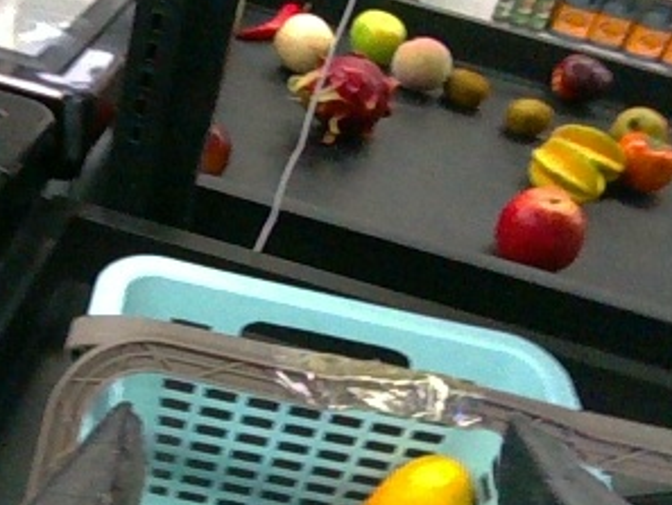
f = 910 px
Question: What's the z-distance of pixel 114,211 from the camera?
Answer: Pixel 114,211 sits about 80.8 cm away.

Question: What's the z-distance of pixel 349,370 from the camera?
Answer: Pixel 349,370 sits about 33.4 cm away.

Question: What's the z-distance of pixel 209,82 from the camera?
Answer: Pixel 209,82 sits about 76.9 cm away.

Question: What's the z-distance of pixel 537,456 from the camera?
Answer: Pixel 537,456 sits about 9.3 cm away.

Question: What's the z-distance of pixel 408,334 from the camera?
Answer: Pixel 408,334 sits about 55.9 cm away.

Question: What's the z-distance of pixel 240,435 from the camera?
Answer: Pixel 240,435 sits about 59.1 cm away.

